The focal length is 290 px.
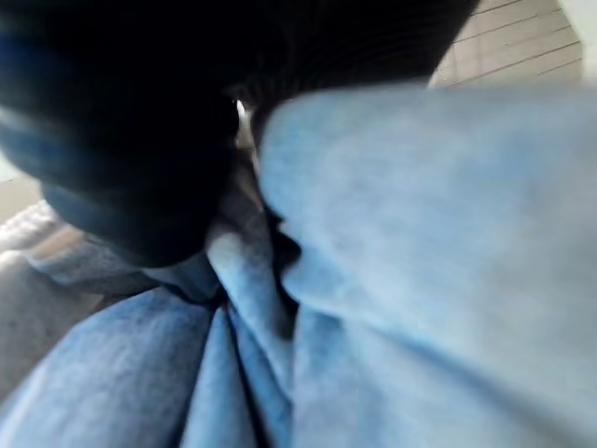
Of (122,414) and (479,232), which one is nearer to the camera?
(479,232)

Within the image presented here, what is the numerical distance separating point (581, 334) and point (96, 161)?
0.291ft

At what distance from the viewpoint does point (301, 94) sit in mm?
69

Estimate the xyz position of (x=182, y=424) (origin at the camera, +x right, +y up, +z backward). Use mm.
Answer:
(-26, -47, -75)

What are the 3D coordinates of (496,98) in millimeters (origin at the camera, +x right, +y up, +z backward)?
(32, 21, -45)

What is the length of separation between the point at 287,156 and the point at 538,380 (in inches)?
2.46

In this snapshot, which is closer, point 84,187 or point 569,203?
point 569,203

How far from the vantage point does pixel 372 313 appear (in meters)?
0.06

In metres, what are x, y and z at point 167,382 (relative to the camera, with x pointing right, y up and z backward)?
(-0.028, -0.035, -0.072)

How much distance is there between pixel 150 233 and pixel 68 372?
0.04 metres

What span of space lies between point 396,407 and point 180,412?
0.170ft

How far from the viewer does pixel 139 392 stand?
0.236ft

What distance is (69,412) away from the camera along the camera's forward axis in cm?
6.6

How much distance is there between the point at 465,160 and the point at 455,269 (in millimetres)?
19

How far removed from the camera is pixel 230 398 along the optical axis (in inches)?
2.45

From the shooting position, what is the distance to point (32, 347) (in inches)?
3.65

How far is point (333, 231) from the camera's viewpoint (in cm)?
6.6

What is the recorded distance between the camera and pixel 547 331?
0.04m

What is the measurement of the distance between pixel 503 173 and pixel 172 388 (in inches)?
3.20

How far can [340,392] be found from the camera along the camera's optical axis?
0.06 m
